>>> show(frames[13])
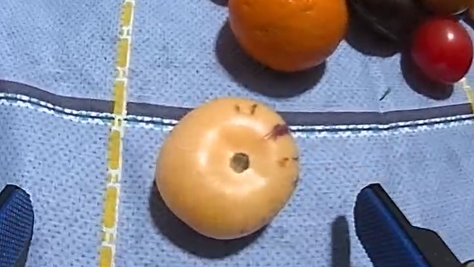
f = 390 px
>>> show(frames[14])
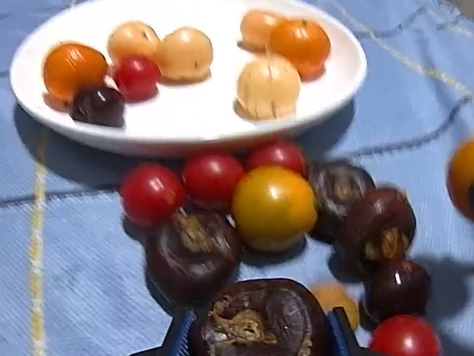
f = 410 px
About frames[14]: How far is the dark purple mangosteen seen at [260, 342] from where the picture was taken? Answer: ~10cm
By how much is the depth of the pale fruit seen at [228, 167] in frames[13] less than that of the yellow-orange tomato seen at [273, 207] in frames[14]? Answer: 7cm
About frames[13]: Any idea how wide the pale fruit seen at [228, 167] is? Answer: ~4cm
